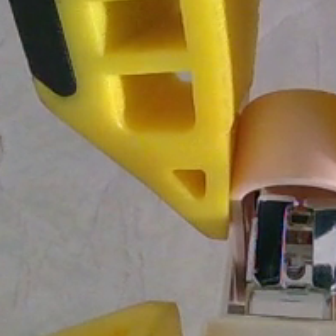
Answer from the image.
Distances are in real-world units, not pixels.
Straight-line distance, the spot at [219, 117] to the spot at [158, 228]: 19.9 centimetres.
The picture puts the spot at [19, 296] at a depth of 28.9 centimetres.
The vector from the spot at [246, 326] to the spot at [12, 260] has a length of 21.8 centimetres.
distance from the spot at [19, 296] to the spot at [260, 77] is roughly 13.5 centimetres
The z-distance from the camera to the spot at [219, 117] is 9.0 centimetres.
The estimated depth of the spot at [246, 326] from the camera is 9.0 centimetres.
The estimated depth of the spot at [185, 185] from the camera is 10.0 centimetres.
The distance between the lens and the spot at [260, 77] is 30.1 centimetres.
